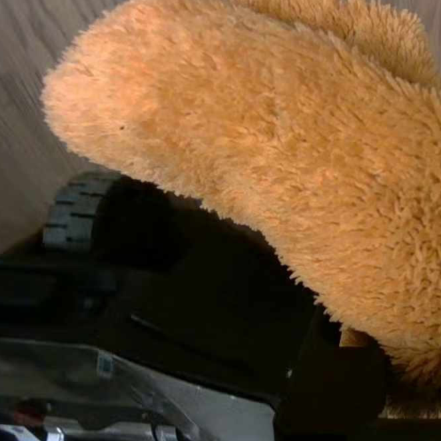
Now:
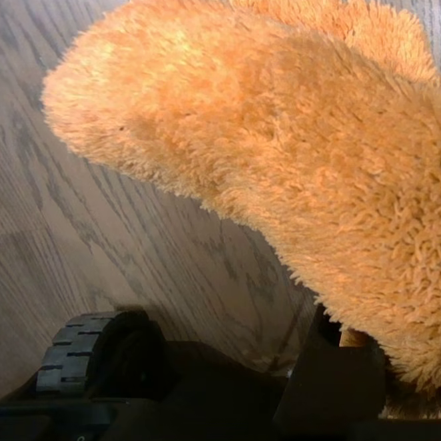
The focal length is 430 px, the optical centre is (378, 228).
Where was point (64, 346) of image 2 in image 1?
[67, 205]
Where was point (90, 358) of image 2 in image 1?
[94, 221]
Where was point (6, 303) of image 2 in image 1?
[5, 150]
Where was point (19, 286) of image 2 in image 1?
[15, 134]
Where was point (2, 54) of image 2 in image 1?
out of view
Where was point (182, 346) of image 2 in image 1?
[190, 213]
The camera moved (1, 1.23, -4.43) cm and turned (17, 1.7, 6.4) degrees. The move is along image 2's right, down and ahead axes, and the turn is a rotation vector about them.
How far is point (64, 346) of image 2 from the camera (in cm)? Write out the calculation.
Same point in image 1: (67, 205)
Lens distortion: too large to triangulate
Depth ≈ 44.4 cm
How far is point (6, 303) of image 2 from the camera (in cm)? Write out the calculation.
Same point in image 1: (5, 150)
Lens distortion: too large to triangulate
Depth ≈ 53.8 cm
